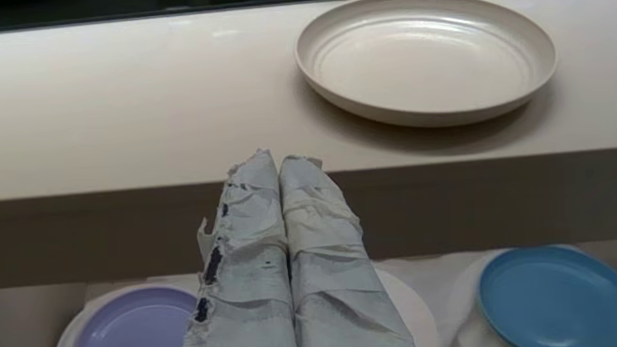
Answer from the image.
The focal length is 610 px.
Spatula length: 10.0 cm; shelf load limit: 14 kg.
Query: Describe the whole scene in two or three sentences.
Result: A gripper with two worn, pale-wrapped fingers points towards a light-coloured raised surface with a cream plate resting on it. Below its front edge, a purple plate sits to the left and a blue plate to the right, with a whitish round shape partly hidden behind the fingers.
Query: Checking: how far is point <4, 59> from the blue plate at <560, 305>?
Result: The actual distance between point <4, 59> and the blue plate at <560, 305> is close to 75.1 cm.
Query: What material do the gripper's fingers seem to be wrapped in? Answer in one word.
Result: Tape
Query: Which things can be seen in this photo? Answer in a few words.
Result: Plates, a pale raised surface, gripper fingers
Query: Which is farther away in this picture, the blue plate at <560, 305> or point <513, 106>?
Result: Depth comparison of the blue plate at <560, 305> and point <513, 106>: the farther is the blue plate at <560, 305>.
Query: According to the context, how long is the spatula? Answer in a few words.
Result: 10.0 cm
